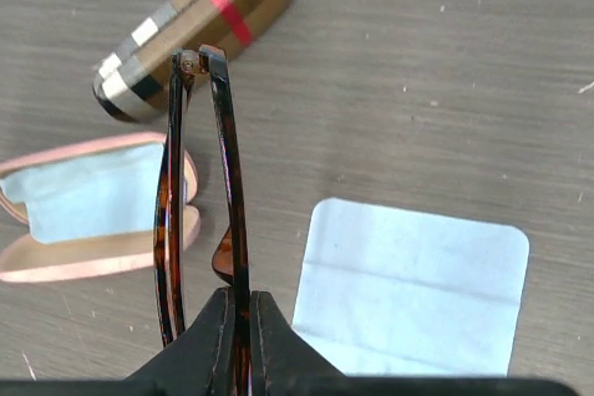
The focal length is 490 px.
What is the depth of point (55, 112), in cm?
40.5
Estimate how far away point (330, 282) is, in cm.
32.9
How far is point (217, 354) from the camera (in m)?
0.094
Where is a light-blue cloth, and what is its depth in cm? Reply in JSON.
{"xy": [410, 293], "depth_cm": 31.4}
